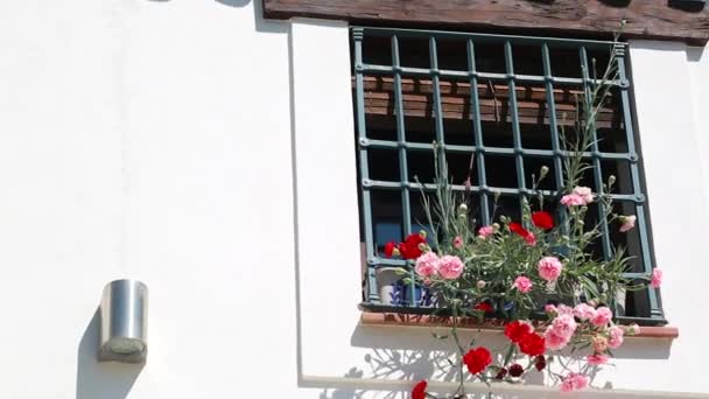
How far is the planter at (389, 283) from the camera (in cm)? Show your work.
Edges: (389, 267), (389, 305)
Actual span ≈ 14.4 cm
Span in pixels = 305 − 267 = 38 px
Focal length ≈ 2920 px
Depth = focal length × actual span ÷ span in pixels = 2920 × 14.4 ÷ 38 = 1106.5 cm
